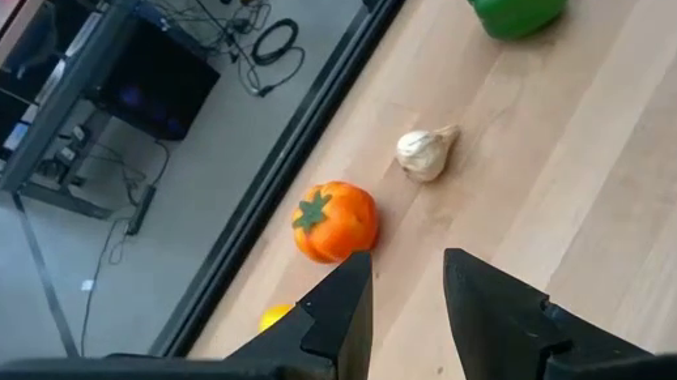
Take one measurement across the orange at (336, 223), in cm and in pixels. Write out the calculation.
Physical span ≈ 8.1 cm
Opposite edges: (292, 223), (379, 223)
Span in the image = 379 - 292 = 87 px
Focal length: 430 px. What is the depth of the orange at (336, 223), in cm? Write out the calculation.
Distance = focal length * physical span / span in the image = 430 * 8.1 / 87 = 40.0 cm
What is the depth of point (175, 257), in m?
2.029
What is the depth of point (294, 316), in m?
0.070
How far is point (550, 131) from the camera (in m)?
0.359
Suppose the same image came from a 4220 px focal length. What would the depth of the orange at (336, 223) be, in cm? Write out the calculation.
Distance = focal length * physical span / span in the image = 4220 * 8.1 / 87 = 392.9 cm
